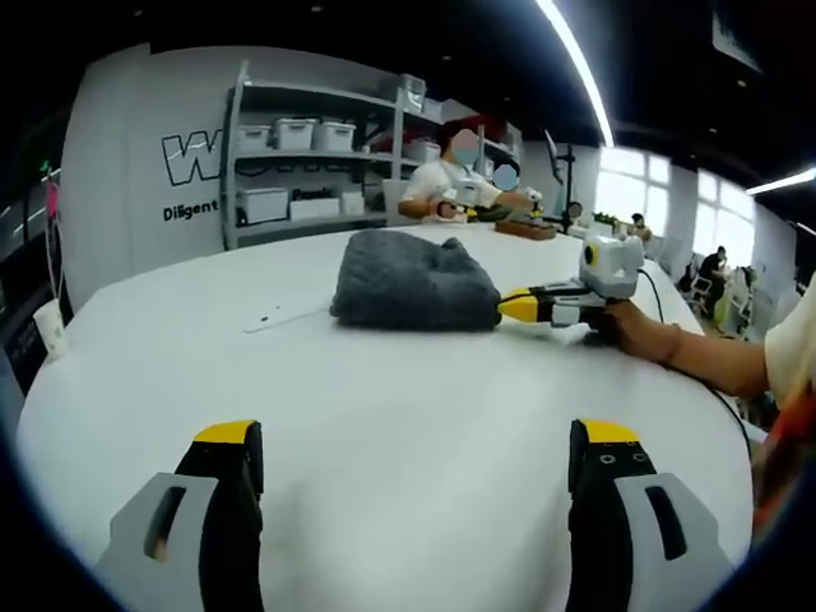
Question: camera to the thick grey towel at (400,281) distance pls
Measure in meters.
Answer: Around 0.297 m.

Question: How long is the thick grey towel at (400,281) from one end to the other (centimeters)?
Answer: I make the thick grey towel at (400,281) about 18.4 cm.

